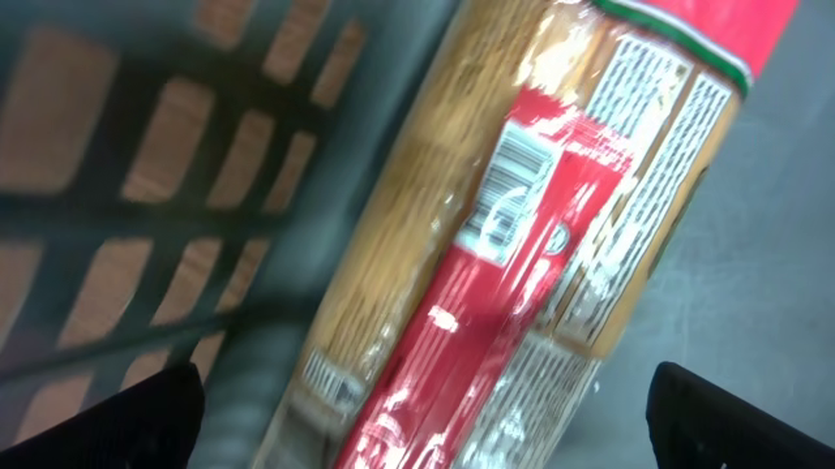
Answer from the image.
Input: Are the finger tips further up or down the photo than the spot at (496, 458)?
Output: Up.
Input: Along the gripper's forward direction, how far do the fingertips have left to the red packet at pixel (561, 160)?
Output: 0.029 m.
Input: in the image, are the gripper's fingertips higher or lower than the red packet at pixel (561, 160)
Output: Lower.
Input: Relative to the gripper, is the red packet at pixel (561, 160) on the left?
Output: No.
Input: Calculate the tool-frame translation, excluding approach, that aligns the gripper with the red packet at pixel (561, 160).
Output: 0.035 m right / 0.044 m up.
